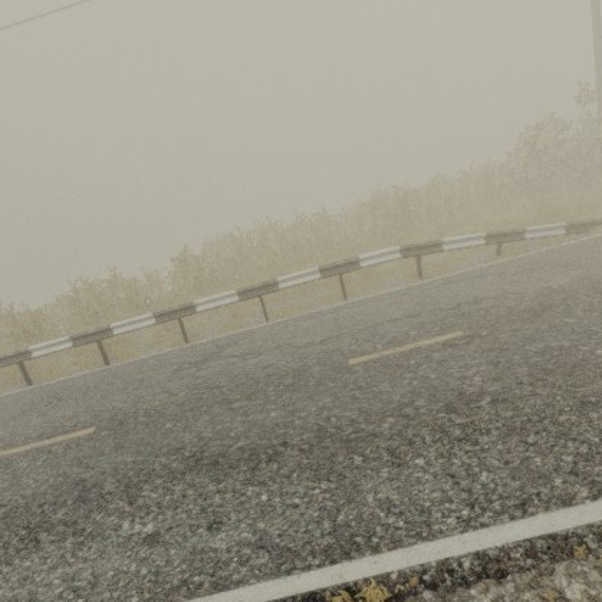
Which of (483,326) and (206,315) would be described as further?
(206,315)

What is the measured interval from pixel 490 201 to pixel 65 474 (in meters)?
16.1

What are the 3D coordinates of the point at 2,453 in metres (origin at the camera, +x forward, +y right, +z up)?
(6.91, -4.73, -2.42)

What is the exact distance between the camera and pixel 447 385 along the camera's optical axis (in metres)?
5.69

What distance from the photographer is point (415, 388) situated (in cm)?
581

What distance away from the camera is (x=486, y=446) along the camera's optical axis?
4514mm

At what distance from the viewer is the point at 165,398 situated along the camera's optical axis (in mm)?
7428

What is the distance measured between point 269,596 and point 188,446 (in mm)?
2636

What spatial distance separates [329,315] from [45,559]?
6670 mm

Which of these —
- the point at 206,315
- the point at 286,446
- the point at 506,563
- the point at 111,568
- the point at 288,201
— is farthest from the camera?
the point at 288,201

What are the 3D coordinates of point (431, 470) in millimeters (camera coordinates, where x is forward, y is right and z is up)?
(4365, 1238, -1627)

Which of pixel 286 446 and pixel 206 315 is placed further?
pixel 206 315

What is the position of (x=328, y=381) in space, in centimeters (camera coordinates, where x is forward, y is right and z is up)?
(658, 38, -117)

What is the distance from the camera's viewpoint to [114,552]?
426 cm

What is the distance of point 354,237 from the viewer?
60.4 feet

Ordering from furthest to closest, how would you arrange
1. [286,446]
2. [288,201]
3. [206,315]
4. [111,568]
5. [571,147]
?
1. [288,201]
2. [571,147]
3. [206,315]
4. [286,446]
5. [111,568]

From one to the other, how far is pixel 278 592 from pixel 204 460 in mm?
2166

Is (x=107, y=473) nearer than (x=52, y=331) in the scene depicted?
Yes

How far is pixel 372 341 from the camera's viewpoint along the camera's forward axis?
763 cm

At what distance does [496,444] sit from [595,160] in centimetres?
1590

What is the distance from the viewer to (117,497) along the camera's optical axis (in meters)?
5.08

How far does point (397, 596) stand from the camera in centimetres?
334
